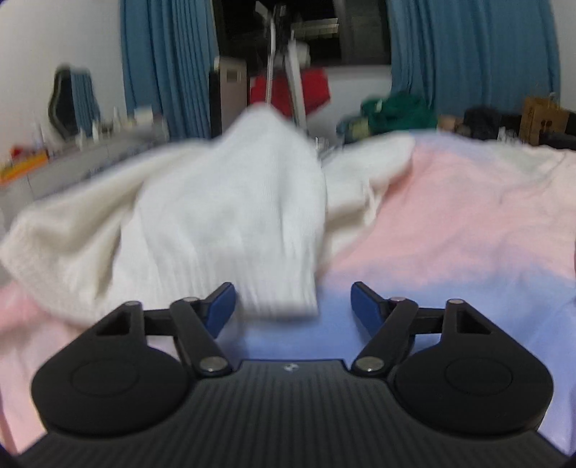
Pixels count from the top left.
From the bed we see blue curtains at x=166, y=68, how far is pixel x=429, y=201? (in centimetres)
~193.9 centimetres
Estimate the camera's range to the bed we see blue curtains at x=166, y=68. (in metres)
Estimated at 1.506 metres.
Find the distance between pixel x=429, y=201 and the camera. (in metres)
Pixel x=429, y=201 sits about 0.308 metres away.
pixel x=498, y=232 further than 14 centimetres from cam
yes
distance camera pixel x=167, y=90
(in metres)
Estimated at 1.582 metres.
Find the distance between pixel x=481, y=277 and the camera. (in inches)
The depth is 7.4 inches.
